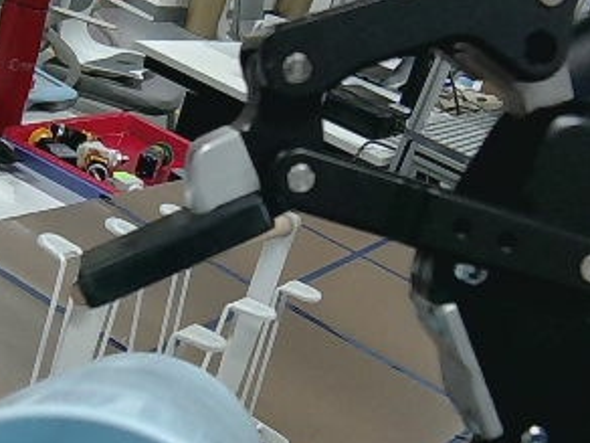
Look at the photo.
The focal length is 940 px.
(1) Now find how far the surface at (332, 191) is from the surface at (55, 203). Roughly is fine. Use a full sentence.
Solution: Between the surface at (55, 203) and the surface at (332, 191), the distance is 1071 millimetres.
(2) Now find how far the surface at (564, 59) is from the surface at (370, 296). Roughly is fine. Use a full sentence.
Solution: Between the surface at (370, 296) and the surface at (564, 59), the distance is 903 millimetres.
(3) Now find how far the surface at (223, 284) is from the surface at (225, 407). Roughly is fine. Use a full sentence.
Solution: Between the surface at (225, 407) and the surface at (223, 284), the distance is 780 millimetres.
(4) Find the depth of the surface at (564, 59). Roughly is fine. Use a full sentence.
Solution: Looking through the camera, the surface at (564, 59) is about 182 millimetres away.
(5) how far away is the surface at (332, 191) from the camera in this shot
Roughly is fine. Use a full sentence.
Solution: Measured from the camera, the surface at (332, 191) is 172 millimetres away.
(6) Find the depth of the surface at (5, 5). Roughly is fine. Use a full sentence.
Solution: The surface at (5, 5) sits 1283 millimetres from the camera.
